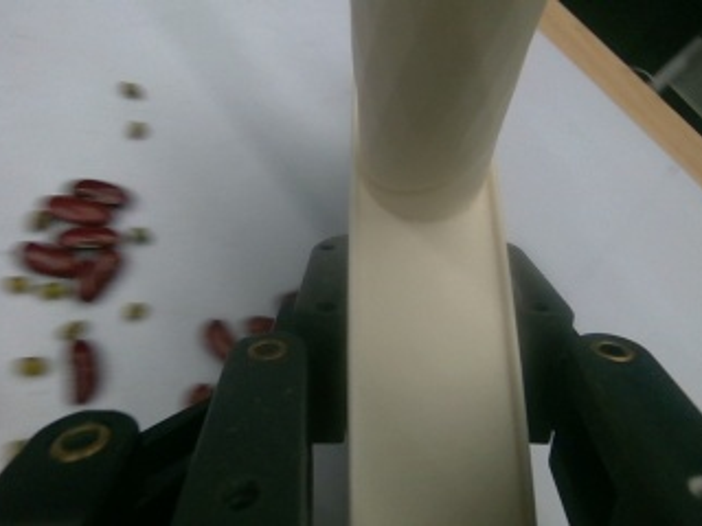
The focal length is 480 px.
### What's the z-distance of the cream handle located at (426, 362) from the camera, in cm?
roughly 7.6 centimeters

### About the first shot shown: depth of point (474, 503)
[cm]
roughly 6.6 centimeters

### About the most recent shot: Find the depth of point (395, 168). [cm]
roughly 8.7 centimeters

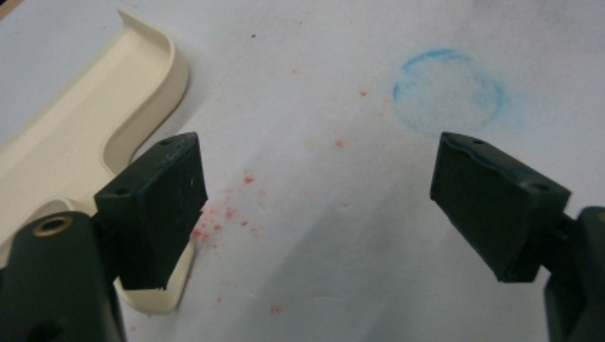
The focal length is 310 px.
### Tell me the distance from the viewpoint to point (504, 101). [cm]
roughly 13.0 centimeters

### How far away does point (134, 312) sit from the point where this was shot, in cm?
roughly 13.4 centimeters

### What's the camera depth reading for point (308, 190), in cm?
roughly 13.7 centimeters

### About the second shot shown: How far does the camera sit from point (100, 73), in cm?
roughly 21.1 centimeters

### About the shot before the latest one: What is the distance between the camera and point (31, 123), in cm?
roughly 14.5 centimeters

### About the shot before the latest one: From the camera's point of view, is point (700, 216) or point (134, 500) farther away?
point (700, 216)

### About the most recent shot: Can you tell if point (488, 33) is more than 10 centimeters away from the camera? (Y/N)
Y

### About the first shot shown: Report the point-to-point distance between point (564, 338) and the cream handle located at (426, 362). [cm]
roughly 2.3 centimeters

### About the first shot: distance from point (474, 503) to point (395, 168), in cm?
roughly 5.6 centimeters

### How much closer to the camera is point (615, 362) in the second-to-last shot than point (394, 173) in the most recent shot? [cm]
6.4 centimeters

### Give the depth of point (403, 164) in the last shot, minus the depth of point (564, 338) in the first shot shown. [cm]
5.5 centimeters

